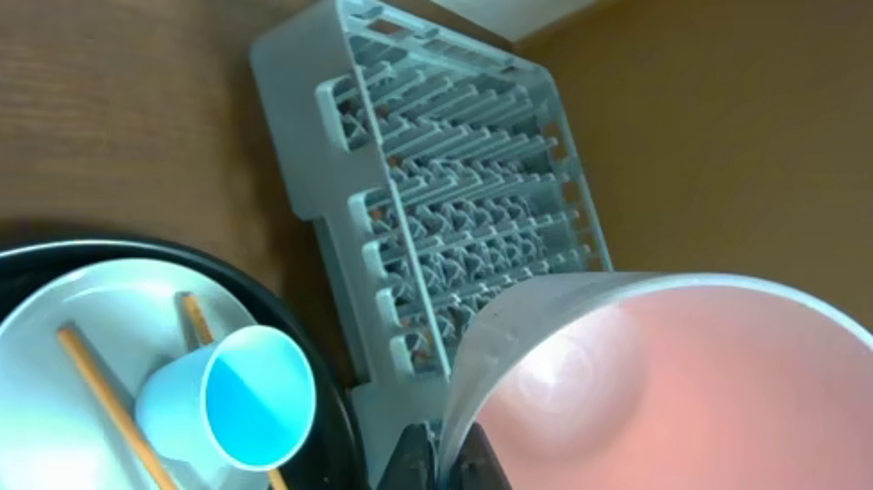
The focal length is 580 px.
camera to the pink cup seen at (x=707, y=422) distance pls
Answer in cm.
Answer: 14 cm or so.
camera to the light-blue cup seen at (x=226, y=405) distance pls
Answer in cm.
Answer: 35 cm or so.
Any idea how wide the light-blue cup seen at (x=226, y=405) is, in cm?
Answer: 10 cm, roughly.
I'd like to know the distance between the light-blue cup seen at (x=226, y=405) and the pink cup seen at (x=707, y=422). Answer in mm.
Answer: Approximately 293 mm.
